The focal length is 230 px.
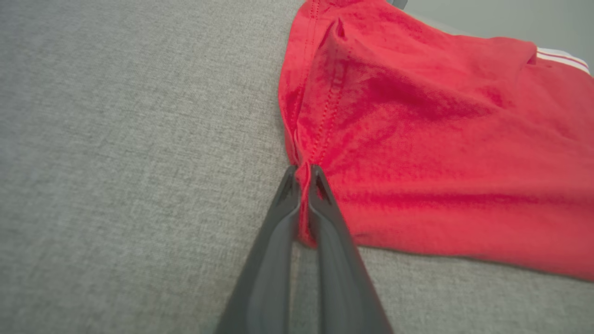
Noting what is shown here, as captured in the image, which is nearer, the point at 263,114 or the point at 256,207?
the point at 256,207

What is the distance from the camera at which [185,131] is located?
0.103 meters

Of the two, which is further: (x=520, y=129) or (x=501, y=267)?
(x=520, y=129)

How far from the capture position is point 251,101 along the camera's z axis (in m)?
0.120

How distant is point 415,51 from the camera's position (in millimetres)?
183

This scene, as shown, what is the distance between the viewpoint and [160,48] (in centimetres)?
13.0

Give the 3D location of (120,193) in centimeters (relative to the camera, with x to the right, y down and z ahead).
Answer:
(-6.8, 1.4, 8.3)

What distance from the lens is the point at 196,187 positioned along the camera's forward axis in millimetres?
90

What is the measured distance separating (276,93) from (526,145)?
15.6 cm

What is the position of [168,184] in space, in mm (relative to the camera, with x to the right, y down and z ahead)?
(-52, 11, 89)

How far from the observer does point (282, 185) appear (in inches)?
3.47

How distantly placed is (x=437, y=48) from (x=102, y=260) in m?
0.258

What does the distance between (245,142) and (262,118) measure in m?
0.017

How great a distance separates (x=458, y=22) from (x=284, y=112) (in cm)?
72.3

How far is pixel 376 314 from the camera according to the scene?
51mm

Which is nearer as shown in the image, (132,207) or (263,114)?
(132,207)

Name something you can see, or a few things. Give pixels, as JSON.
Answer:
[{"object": "red fabric", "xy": [417, 139]}]

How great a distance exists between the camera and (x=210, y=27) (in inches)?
5.98
